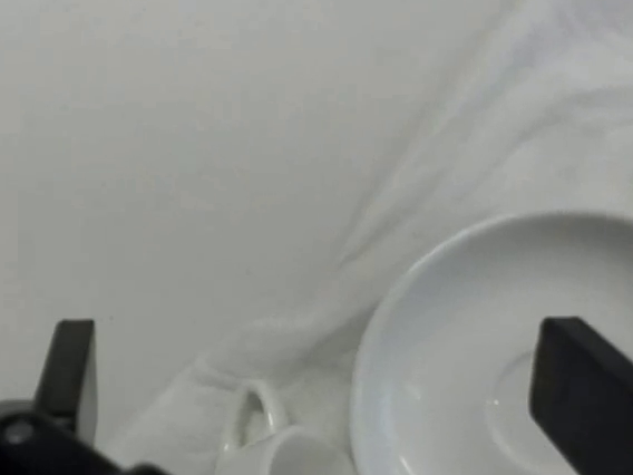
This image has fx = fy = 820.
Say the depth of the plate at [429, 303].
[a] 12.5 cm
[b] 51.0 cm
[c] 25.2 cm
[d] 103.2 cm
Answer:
[c] 25.2 cm
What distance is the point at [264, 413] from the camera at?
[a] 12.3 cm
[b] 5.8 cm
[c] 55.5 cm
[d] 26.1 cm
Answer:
[d] 26.1 cm
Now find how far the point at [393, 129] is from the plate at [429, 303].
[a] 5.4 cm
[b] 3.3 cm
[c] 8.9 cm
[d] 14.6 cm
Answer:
[a] 5.4 cm
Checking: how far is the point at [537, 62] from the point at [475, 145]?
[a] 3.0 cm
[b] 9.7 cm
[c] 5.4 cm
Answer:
[a] 3.0 cm
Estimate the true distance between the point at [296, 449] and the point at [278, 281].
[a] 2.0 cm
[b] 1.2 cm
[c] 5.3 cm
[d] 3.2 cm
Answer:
[c] 5.3 cm
